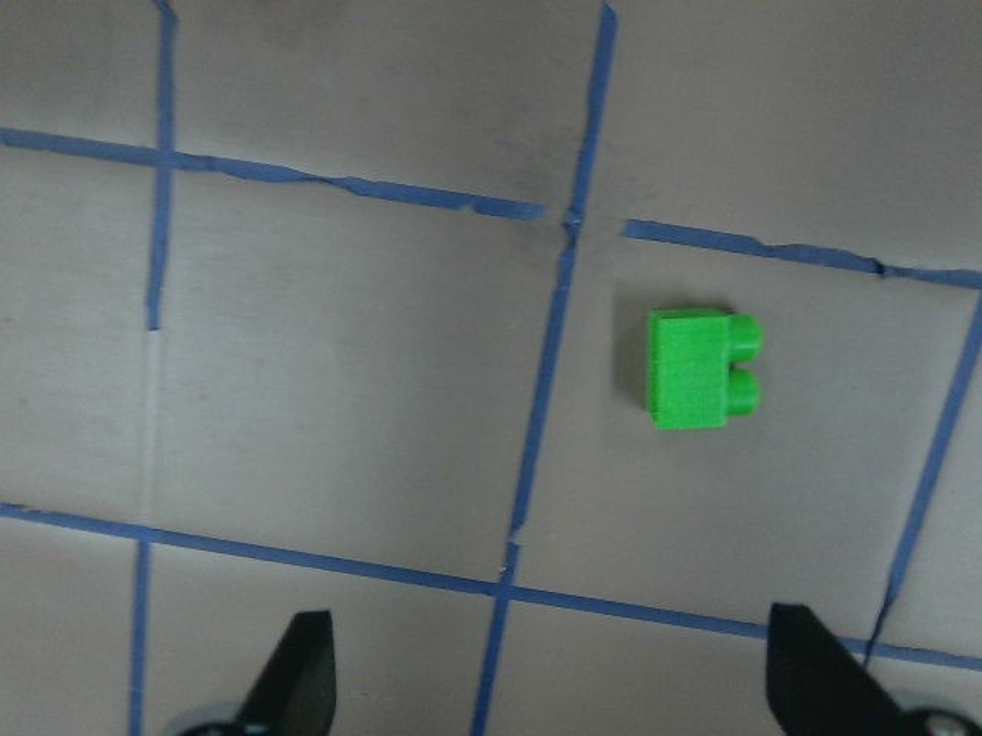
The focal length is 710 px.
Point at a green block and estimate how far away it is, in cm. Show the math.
Position in the image: (697, 390)
Opposite edges: (705, 308), (705, 427)
Apparent size = 427 - 308 = 119 px
True size ~ 6.5 cm
Depth = focal length * true size / apparent size = 710 * 6.5 / 119 = 38.8 cm
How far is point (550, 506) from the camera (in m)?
0.448
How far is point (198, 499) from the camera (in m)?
0.460
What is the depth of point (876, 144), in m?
0.386
